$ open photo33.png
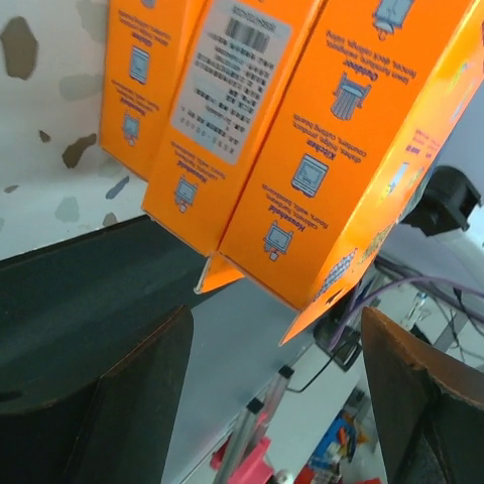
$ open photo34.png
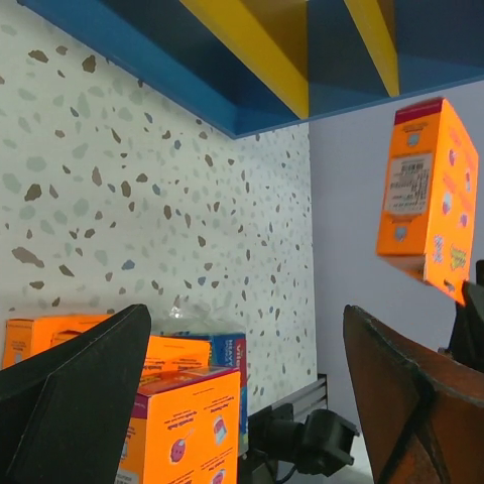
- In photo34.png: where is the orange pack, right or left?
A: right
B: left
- A: right
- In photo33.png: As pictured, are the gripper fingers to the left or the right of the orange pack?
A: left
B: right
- B: right
